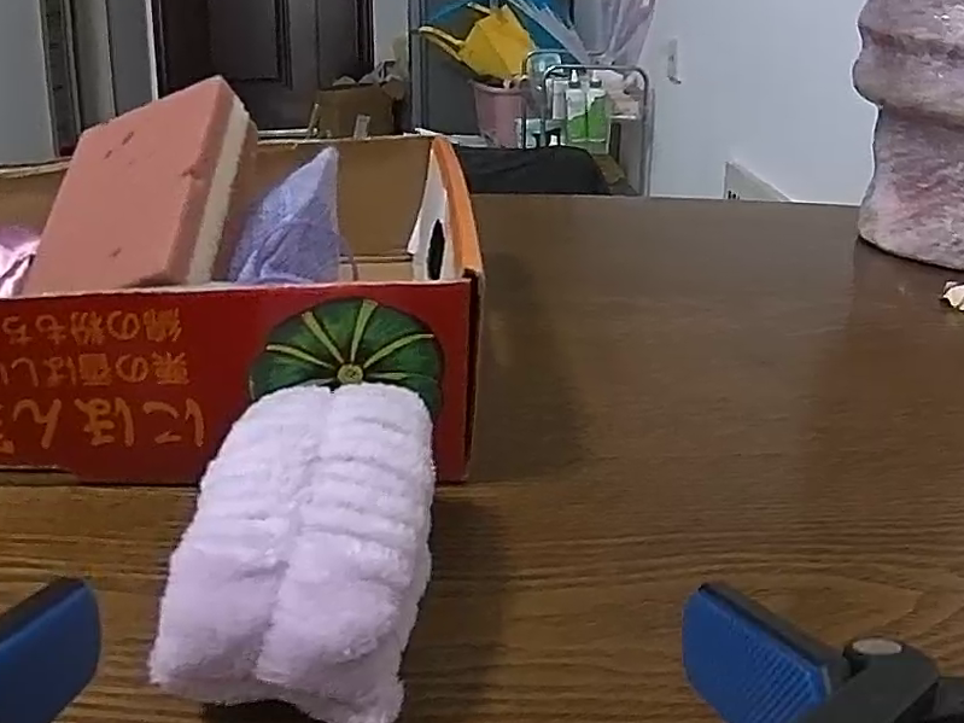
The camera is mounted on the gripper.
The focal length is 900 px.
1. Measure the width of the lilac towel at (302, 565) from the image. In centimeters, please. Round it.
approx. 5 centimeters
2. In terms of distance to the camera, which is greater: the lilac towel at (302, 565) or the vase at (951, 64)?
the vase
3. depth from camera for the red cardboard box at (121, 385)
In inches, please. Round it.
approx. 11 inches
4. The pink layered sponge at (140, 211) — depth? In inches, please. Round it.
approx. 11 inches
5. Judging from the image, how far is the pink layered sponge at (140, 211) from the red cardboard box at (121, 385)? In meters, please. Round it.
approx. 0.06 meters
